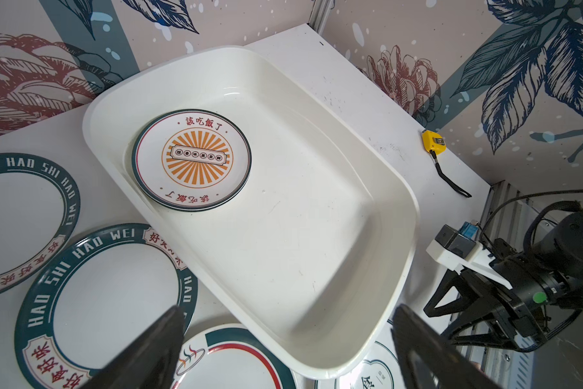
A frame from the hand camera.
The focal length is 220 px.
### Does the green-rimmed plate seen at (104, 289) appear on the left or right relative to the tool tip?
Left

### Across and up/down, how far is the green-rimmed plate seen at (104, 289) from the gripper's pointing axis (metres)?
0.230 metres left, 0.140 metres down

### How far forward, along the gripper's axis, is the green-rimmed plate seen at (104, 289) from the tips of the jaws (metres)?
0.130 metres

